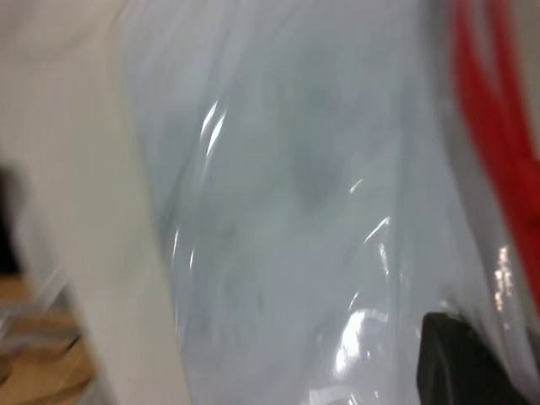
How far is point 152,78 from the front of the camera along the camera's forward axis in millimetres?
332

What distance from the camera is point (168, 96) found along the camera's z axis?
12.60 inches

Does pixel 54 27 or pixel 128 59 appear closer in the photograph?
pixel 128 59

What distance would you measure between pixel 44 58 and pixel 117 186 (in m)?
0.159

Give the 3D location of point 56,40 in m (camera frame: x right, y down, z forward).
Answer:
(-0.169, -0.134, 0.417)

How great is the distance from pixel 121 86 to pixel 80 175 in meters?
0.074

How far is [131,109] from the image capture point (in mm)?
344

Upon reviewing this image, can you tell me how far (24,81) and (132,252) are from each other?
22.0 centimetres

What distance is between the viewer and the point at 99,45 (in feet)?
1.226

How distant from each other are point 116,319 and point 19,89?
24.1 cm

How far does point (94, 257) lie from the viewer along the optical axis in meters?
0.358

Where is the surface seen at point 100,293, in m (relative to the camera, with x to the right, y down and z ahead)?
(-0.112, 0.059, 0.352)

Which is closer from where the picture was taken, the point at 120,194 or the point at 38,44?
the point at 120,194

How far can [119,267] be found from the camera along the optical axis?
1.117 ft

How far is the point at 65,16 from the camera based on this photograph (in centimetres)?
41.1

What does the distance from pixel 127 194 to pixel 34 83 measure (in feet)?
0.565

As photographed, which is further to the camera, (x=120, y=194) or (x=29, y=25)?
(x=29, y=25)

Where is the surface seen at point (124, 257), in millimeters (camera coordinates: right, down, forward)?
(-92, 33, 338)

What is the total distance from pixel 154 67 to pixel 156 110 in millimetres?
29

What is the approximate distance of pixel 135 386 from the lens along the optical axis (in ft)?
1.061

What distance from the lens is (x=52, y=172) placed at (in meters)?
0.404
